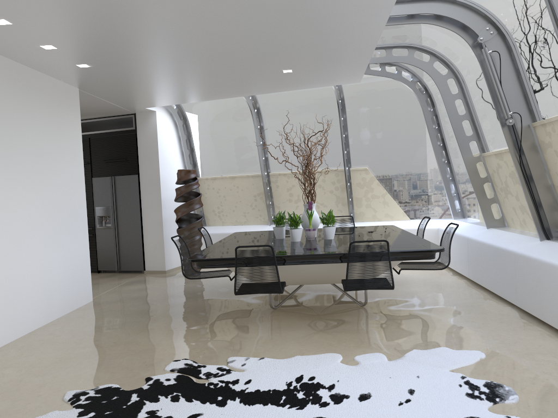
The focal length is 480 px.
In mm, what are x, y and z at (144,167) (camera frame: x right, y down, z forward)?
(-2410, -738, 8672)

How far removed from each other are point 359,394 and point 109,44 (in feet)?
12.9

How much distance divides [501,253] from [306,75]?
3289 millimetres

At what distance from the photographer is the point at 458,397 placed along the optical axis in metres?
3.07

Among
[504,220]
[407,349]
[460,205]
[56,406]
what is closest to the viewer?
[56,406]

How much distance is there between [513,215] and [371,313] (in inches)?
94.9

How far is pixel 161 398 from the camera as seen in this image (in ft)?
10.7

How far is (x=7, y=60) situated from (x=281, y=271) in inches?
142

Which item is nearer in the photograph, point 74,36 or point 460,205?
point 74,36

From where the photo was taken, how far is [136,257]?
8.80 metres

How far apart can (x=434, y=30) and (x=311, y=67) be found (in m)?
1.52

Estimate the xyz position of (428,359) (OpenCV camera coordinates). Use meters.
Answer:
(1.16, 1.17, 3.75)

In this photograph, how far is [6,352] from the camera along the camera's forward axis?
178 inches

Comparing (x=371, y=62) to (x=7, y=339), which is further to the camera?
(x=371, y=62)

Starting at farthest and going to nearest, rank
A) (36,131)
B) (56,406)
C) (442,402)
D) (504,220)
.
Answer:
(504,220) → (36,131) → (56,406) → (442,402)

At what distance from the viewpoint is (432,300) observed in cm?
568

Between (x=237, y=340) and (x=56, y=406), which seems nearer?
(x=56, y=406)

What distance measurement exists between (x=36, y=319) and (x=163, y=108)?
466 cm

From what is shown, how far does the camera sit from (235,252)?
14.0 ft

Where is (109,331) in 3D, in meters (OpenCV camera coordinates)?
(-1.77, 1.28, 5.04)

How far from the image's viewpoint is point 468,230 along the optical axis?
6.89m

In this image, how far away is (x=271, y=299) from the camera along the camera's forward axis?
5.56 metres

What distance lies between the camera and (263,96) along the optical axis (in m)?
8.62
